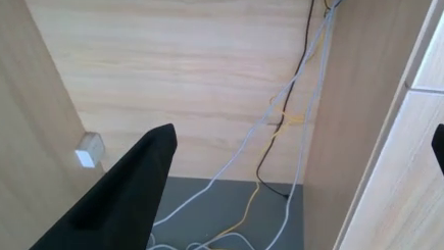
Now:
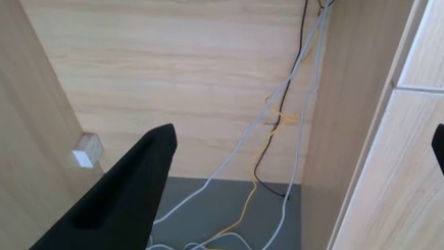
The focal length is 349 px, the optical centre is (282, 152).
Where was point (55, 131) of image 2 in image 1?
[58, 130]
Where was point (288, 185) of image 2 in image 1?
[291, 185]
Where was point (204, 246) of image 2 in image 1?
[207, 246]
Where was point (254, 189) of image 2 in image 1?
[257, 189]
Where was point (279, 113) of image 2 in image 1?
[282, 114]
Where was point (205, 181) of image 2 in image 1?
[209, 181]
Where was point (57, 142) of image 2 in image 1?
[60, 141]
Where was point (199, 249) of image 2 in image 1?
[202, 249]
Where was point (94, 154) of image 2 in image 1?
[96, 154]
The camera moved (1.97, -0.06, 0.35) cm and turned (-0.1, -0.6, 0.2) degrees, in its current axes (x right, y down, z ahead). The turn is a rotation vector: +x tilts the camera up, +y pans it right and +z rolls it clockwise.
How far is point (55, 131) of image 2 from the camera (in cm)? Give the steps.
Match in image 1: (58, 130)
Lens distortion: small
Corrected for the turn = (58, 130) rotated by (0.1, 0.6, -0.2) degrees = (63, 130)
Parallax in x = 63 - 55 = 8 px, too small to triangulate
Estimated depth ≈ 99.2 cm
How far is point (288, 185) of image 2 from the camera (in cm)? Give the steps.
Match in image 1: (291, 185)
Lens distortion: small
Corrected for the turn = (291, 185) rotated by (0.1, 0.6, -0.2) degrees = (295, 184)
Parallax in x = 295 - 288 = 7 px, too small to triangulate
Estimated depth ≈ 127.6 cm
